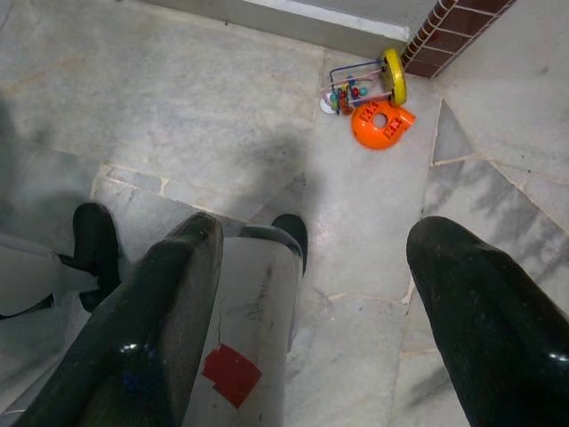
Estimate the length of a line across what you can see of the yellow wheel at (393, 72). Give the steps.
Real size ≈ 8.5 cm
Edge pixels: (391, 48), (398, 105)
Size in the image = √((398 − 391)² + (105 − 48)²) = 57 px
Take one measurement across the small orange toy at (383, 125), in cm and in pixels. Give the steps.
Real size ≈ 8.5 cm
Edge pixels: (361, 106), (398, 139)
Size in the image = √((398 − 361)² + (139 − 106)²) = 50 px
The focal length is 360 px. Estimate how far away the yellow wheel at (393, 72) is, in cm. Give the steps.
Distance from the camera = focal length × real size ÷ size in the image = 360 × 8.5 ÷ 57 = 53.7 cm
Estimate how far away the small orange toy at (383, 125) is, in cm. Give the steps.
Distance from the camera = focal length × real size ÷ size in the image = 360 × 8.5 ÷ 50 = 61.2 cm
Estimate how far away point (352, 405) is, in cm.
64.4
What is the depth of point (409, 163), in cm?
63.5
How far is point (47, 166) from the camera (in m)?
0.660
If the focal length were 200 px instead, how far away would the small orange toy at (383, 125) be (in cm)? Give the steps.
Distance from the camera = focal length × real size ÷ size in the image = 200 × 8.5 ÷ 50 = 34.0 cm
